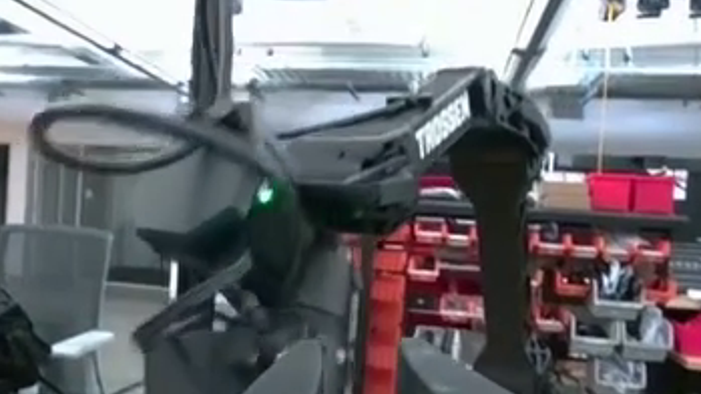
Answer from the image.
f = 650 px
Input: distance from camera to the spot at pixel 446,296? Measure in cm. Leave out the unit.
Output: 244.3
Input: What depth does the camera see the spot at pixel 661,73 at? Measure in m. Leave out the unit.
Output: 4.588
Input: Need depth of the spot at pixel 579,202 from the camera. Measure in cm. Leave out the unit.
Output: 225.2
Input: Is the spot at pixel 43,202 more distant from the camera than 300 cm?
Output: Yes.
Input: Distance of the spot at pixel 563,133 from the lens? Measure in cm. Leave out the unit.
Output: 479.8
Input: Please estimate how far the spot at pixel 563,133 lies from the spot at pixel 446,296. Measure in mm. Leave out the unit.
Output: 2739
